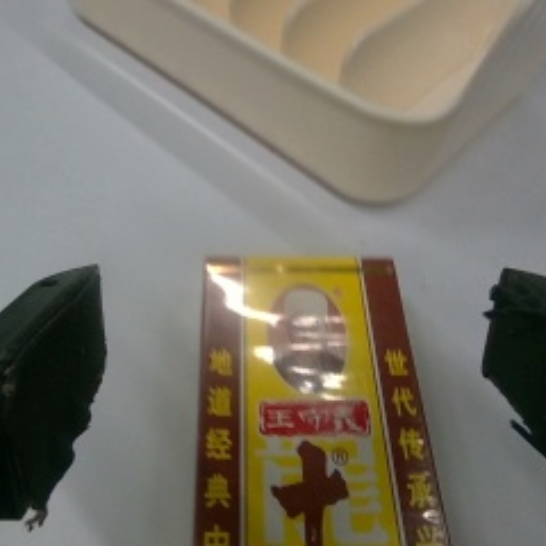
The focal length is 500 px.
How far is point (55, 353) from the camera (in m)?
0.074
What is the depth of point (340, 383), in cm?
13.0
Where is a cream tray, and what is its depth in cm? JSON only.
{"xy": [365, 83], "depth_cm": 16.8}
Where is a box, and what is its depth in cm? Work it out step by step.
Pixel: (317, 474)
Opposite edges: (201, 401), (419, 401)
Size in pixels = 419 − 201 = 218 px
True size ≈ 5.6 cm
Distance from the camera = focal length × true size / size in pixels = 500 × 5.6 / 218 = 12.8 cm
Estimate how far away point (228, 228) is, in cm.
18.9
